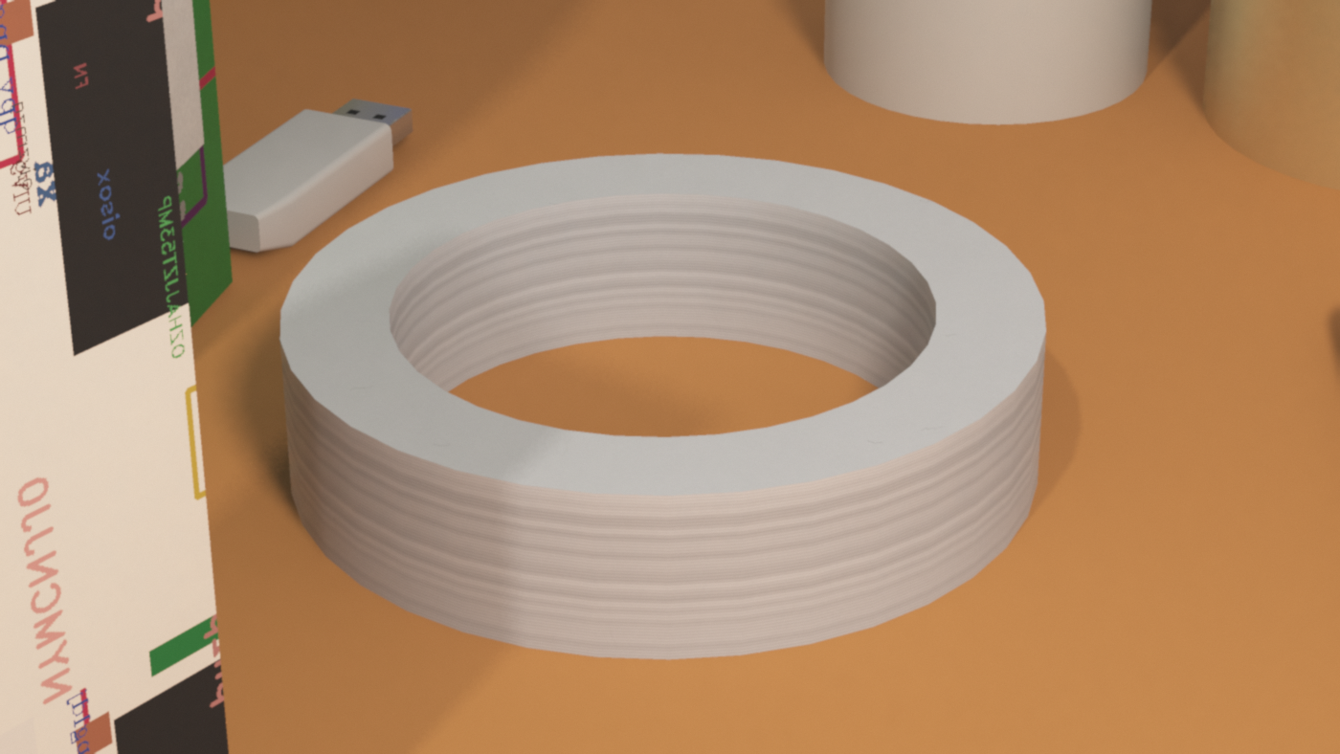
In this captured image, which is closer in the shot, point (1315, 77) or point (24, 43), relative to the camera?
point (24, 43)

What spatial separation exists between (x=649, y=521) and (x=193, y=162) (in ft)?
0.40

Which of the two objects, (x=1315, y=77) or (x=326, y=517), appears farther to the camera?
(x=1315, y=77)

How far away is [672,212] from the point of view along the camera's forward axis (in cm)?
45.5

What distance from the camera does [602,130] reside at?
0.54m

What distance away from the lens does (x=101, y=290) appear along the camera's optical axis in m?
0.29

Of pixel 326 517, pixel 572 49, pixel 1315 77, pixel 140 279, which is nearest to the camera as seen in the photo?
pixel 140 279

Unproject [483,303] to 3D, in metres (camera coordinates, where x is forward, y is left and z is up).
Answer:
(0.449, 0.028, 0.011)

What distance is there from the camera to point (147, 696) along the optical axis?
12.27 inches

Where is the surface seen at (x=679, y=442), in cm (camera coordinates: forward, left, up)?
(38.5, -0.1, -0.8)

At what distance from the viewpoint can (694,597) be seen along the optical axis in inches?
14.96

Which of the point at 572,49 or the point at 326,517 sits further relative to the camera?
the point at 572,49

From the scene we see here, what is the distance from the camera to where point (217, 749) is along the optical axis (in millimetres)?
323

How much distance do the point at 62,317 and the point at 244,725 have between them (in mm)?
98

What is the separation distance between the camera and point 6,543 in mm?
289

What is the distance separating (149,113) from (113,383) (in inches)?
1.06

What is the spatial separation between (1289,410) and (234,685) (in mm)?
162

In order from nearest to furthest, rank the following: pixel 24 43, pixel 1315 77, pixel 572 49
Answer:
pixel 24 43, pixel 1315 77, pixel 572 49

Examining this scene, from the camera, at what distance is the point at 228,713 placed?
0.37 metres

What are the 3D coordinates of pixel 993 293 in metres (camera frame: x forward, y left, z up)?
(0.423, -0.045, 0.012)

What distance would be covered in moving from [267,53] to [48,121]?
296 millimetres

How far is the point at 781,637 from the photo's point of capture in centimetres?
38.5
